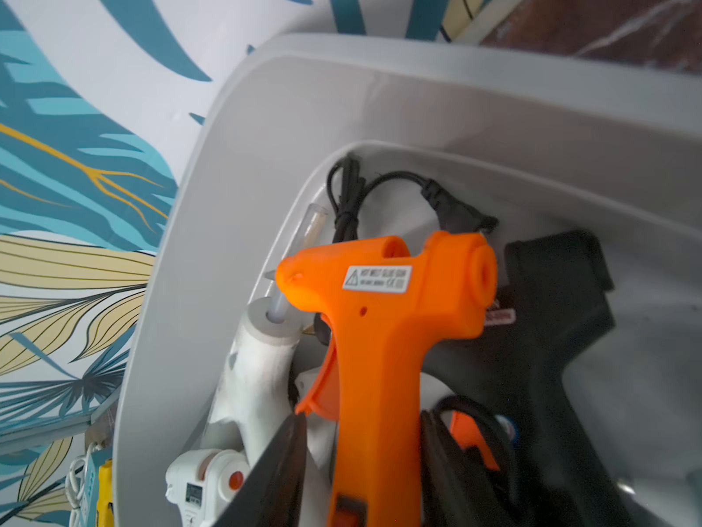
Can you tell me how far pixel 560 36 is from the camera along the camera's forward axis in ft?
0.455

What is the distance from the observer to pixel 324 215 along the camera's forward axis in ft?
0.719

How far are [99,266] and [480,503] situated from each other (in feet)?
1.144

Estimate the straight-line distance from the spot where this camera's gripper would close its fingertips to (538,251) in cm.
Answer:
8.9

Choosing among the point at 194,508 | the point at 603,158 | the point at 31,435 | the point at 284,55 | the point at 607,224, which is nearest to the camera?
the point at 603,158

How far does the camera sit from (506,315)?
11.3 centimetres

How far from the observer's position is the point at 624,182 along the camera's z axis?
0.076 m

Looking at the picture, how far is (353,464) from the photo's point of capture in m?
0.072

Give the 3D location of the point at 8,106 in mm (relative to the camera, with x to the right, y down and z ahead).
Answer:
(-178, -76, 158)

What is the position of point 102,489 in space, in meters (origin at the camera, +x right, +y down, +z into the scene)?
(-0.380, 0.323, 0.469)

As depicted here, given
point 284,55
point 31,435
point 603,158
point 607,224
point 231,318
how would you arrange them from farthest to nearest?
point 31,435 → point 231,318 → point 284,55 → point 607,224 → point 603,158

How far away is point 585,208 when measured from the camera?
0.329 ft

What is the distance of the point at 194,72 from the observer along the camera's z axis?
17.0cm

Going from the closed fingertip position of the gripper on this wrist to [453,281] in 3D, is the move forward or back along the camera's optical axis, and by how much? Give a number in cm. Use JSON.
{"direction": "back", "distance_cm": 2.0}

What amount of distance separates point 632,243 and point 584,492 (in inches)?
3.16

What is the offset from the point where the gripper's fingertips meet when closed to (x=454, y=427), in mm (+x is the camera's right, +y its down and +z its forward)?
(41, 15, 30)

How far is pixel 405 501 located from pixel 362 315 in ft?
0.144

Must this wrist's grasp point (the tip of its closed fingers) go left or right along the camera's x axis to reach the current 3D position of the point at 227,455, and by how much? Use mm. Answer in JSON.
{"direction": "left", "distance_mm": 76}

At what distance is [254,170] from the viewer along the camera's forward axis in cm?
20.1

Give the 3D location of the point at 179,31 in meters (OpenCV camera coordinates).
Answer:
(-0.087, -0.111, 0.152)

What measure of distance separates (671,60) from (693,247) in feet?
0.278

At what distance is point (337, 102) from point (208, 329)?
0.652 ft

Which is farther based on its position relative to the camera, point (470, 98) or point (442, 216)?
point (442, 216)

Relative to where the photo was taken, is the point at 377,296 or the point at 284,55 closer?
the point at 377,296

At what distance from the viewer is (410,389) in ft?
0.264

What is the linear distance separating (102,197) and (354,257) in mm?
224

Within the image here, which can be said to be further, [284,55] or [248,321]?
[248,321]
